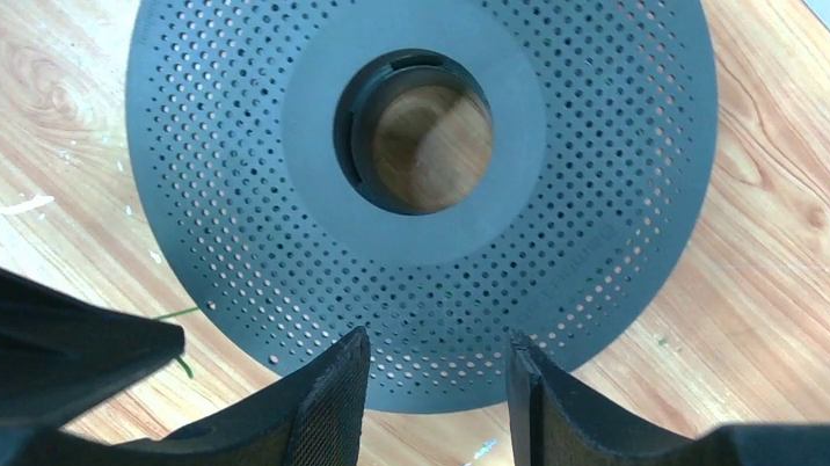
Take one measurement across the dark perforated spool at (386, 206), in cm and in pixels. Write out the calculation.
Real span ≈ 19.2 cm
Opposite edges: (145, 206), (699, 206)
Span in the image = 699 - 145 = 554 px
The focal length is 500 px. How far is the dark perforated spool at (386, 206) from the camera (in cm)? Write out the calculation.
Distance from the camera = focal length · real span / span in the image = 500 · 19.2 / 554 = 17.3 cm
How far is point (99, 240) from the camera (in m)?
0.248
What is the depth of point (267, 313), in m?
0.180
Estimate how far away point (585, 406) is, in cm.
8.8
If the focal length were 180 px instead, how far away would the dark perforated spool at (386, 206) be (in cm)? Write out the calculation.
Distance from the camera = focal length · real span / span in the image = 180 · 19.2 / 554 = 6.2 cm
